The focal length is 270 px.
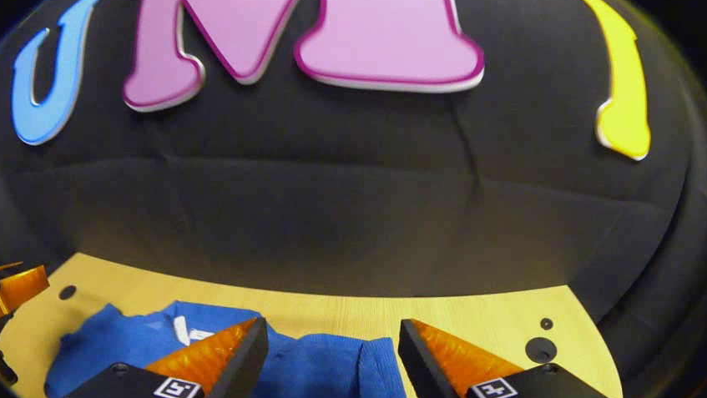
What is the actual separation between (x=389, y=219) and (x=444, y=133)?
0.12 metres

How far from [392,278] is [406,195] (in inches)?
5.90

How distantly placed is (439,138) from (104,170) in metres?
0.44

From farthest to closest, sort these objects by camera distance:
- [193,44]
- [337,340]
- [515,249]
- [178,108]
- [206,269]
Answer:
[206,269], [515,249], [337,340], [178,108], [193,44]

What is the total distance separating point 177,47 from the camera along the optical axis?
0.609ft

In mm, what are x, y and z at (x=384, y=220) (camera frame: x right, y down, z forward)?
(36, 28, 303)

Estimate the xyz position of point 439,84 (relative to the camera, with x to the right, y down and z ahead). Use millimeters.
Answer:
(80, -119, 215)

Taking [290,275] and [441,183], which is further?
[290,275]

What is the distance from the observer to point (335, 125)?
0.24 meters

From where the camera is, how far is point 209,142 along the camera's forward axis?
0.25 meters

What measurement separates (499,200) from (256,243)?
31.1 centimetres

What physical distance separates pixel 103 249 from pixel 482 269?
717 millimetres

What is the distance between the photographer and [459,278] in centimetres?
35.7

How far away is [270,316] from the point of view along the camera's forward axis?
334 mm

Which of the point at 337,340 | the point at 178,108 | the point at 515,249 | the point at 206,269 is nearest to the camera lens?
the point at 178,108

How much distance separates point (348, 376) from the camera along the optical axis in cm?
22.8

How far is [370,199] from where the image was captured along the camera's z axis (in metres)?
0.29

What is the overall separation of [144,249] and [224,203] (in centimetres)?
23.8

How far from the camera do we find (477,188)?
27.5cm

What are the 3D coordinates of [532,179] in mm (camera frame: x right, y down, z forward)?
(214, -31, 266)

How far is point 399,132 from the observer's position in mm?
245

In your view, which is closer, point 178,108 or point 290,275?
point 178,108

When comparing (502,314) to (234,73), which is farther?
(502,314)
